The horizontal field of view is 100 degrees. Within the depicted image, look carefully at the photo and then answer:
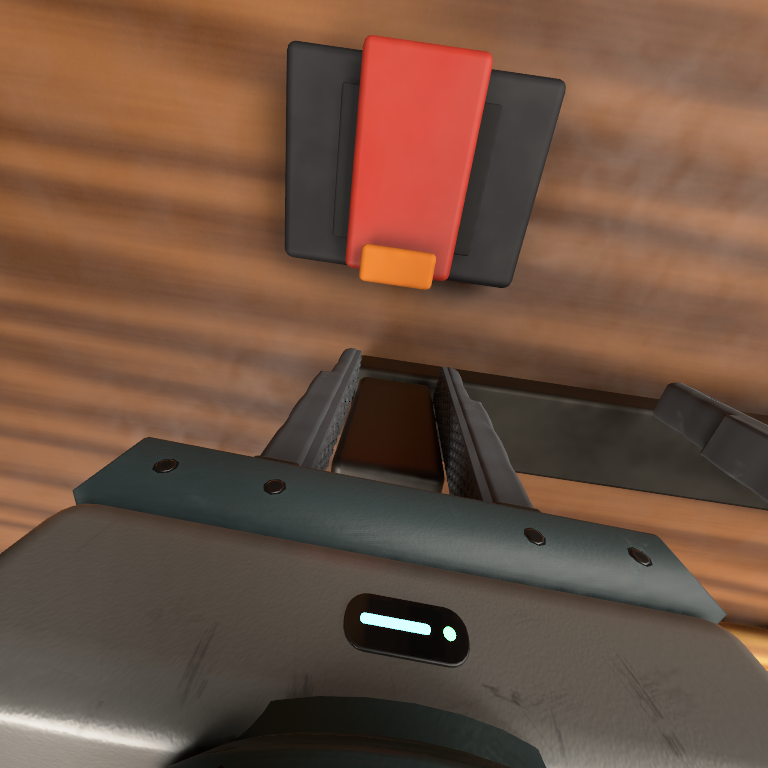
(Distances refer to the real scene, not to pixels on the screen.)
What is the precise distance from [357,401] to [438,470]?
0.068m

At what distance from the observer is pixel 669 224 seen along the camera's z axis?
0.205 metres

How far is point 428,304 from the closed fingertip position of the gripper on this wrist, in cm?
6.3

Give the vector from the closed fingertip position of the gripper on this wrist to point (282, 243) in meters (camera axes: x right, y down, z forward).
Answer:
(-0.080, -0.092, 0.015)

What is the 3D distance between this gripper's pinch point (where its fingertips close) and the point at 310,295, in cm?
9.1

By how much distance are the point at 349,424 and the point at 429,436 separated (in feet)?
0.134

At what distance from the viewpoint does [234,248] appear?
8.93 inches

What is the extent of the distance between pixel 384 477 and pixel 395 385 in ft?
0.290

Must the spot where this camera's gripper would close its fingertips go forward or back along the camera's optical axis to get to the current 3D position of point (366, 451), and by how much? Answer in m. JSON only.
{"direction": "back", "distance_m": 0.065}

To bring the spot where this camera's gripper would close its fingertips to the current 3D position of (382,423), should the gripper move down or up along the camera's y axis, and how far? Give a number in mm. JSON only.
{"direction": "down", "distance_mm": 26}

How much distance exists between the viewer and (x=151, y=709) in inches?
1.46

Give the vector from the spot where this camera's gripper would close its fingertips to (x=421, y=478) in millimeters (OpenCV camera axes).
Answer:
(7, 45, -73)

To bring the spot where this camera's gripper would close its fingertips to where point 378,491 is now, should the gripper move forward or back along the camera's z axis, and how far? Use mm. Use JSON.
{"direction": "back", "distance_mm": 133}

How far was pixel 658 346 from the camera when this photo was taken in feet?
0.771

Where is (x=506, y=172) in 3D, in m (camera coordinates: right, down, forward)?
(0.065, -0.112, 0.170)

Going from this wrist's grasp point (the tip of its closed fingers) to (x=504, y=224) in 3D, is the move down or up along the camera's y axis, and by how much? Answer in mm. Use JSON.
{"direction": "up", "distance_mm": 84}

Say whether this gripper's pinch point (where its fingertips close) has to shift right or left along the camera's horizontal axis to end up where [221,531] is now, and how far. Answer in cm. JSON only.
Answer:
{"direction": "left", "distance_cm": 3.9}

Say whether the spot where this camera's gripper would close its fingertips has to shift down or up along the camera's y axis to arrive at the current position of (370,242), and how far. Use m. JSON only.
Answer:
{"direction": "up", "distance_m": 0.072}

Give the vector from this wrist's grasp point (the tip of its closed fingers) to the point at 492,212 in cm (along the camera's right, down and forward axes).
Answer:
(5.1, -8.9, -3.0)

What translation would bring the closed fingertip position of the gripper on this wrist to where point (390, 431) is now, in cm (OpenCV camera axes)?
(-0.6, 2.9, -4.7)
